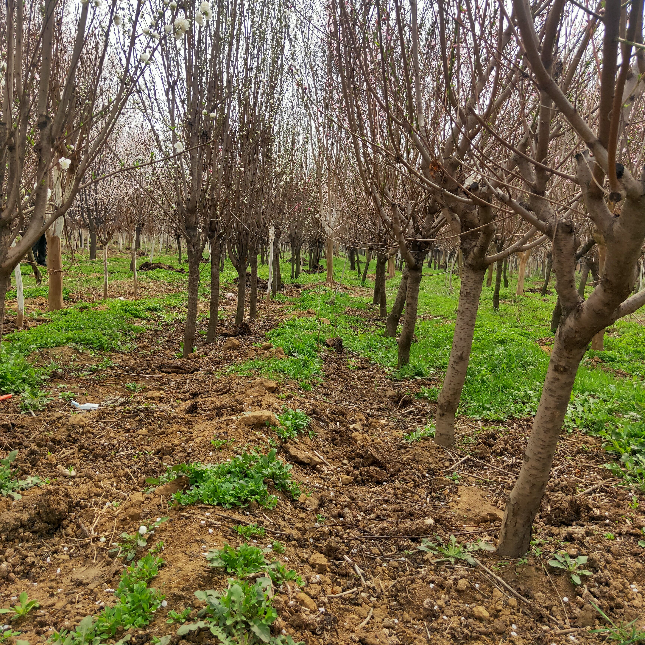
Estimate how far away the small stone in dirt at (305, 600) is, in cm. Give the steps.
Opposite edges: (297, 594), (316, 611)
True span: about 12.9 cm
Span in pixels = sqrt((316 - 297)^2 + (611 - 594)^2) = 25 px
Focal length: about 430 px
Distance from the camera = focal length * true span / span in pixels = 430 * 12.9 / 25 = 221.9 cm
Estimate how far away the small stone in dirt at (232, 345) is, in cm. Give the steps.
Opposite edges: (221, 348), (240, 343)
True span: about 33.9 cm
Span in pixels = sqrt((240 - 221)^2 + (348 - 343)^2) = 20 px
Distance from the camera = focal length * true span / span in pixels = 430 * 33.9 / 20 = 728.9 cm
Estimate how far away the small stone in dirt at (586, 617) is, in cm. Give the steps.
Opposite edges: (586, 604), (586, 626)
True span: about 11.5 cm
Span in pixels = 626 - 604 = 22 px
Distance from the camera = focal length * true span / span in pixels = 430 * 11.5 / 22 = 224.8 cm
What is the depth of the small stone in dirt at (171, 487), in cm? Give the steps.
Opposite edges: (155, 494), (188, 478)
True span: about 25.6 cm
Span in pixels = sqrt((188 - 155)^2 + (494 - 478)^2) = 37 px
Distance from the camera = focal length * true span / span in pixels = 430 * 25.6 / 37 = 297.5 cm
